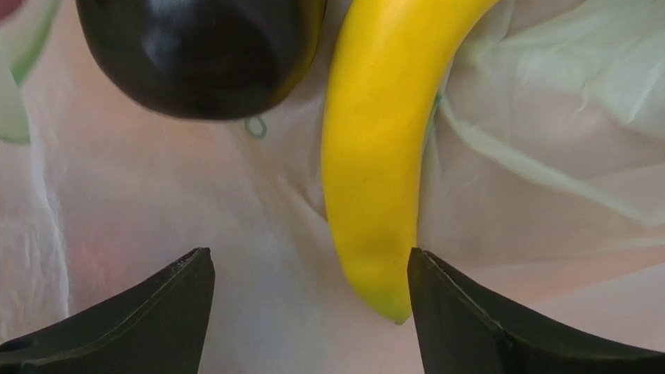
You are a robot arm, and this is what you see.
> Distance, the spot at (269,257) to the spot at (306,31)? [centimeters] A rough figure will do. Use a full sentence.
The real-world distance between the spot at (269,257) and the spot at (306,31) is approximately 11 cm.
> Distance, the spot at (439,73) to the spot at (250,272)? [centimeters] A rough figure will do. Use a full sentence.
The real-world distance between the spot at (439,73) and the spot at (250,272) is approximately 11 cm.
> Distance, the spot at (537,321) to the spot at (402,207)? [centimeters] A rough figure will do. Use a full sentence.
The real-world distance between the spot at (537,321) and the spot at (402,207) is approximately 7 cm.
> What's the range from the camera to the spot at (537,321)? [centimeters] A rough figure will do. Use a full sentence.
From the lens, the spot at (537,321) is about 9 cm away.
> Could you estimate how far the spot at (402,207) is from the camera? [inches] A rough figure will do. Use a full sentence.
The depth of the spot at (402,207) is 6 in.
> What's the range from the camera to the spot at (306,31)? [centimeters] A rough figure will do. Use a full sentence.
The distance from the camera to the spot at (306,31) is 12 cm.
